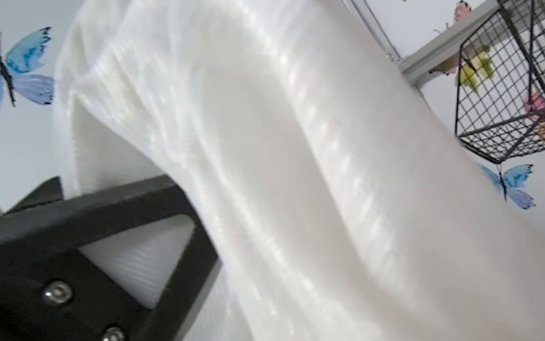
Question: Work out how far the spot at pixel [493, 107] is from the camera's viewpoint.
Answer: Close to 65.1cm.

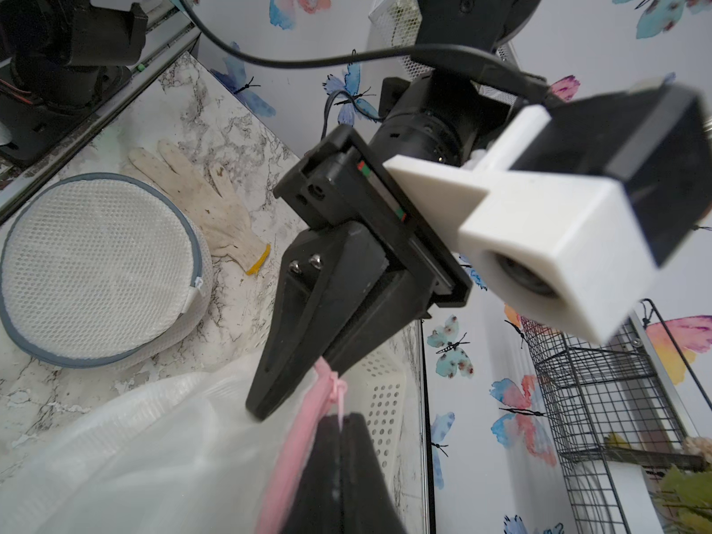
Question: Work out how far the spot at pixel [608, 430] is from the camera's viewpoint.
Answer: Close to 48.9cm.

